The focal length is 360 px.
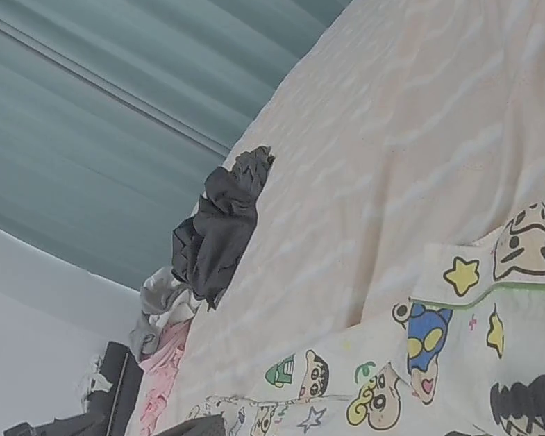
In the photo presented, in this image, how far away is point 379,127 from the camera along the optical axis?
1.327 ft

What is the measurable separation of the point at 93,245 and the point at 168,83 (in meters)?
1.39

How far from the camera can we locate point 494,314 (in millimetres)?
136

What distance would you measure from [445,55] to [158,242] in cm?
234.7

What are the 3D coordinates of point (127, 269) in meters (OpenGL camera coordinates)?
(-1.083, -0.358, -2.680)

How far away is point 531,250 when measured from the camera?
4.98 inches

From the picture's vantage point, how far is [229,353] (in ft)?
1.78

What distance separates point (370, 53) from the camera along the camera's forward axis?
1.989 feet

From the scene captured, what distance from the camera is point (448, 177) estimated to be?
261mm

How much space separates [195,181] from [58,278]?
1431 mm

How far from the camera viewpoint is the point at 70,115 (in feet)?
6.12

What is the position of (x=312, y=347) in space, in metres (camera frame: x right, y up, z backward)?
(0.031, -0.111, -0.299)

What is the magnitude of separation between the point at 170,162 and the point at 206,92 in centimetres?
47.6

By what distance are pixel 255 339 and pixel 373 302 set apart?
238mm

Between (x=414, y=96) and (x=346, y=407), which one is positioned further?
(x=414, y=96)

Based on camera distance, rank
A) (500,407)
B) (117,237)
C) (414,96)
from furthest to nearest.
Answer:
(117,237), (414,96), (500,407)

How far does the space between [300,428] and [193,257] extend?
1.845 ft

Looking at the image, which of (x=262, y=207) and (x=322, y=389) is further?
(x=262, y=207)

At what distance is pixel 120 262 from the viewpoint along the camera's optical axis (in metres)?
2.64

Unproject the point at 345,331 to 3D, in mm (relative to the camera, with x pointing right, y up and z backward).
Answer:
(55, -89, -271)

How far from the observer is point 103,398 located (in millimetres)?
2311

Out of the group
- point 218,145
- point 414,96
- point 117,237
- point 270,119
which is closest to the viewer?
point 414,96

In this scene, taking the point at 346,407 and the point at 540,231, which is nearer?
the point at 540,231
